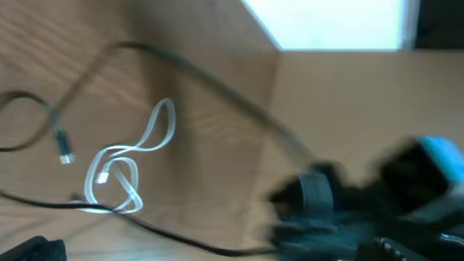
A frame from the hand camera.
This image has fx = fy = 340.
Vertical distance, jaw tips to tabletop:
35.3 cm
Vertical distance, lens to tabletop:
39.5 cm
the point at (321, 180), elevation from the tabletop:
35.3 cm
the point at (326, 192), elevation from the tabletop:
35.9 cm
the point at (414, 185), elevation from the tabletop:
40.6 cm
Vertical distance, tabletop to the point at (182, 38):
0.0 cm
